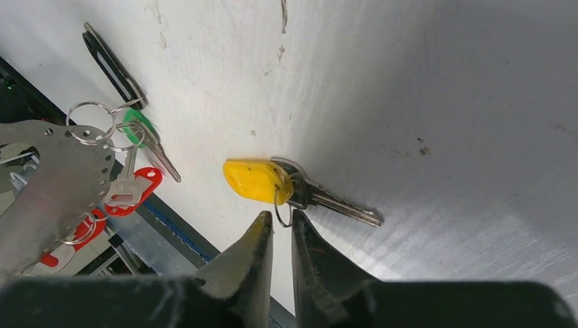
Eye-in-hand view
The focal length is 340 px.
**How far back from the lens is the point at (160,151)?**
22.8 centimetres

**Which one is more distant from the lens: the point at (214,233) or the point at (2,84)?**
the point at (2,84)

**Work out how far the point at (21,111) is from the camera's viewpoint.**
39.6 centimetres

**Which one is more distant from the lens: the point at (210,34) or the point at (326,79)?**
the point at (210,34)

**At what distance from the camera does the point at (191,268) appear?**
43.3 centimetres

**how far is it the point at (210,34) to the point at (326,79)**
5.0 centimetres

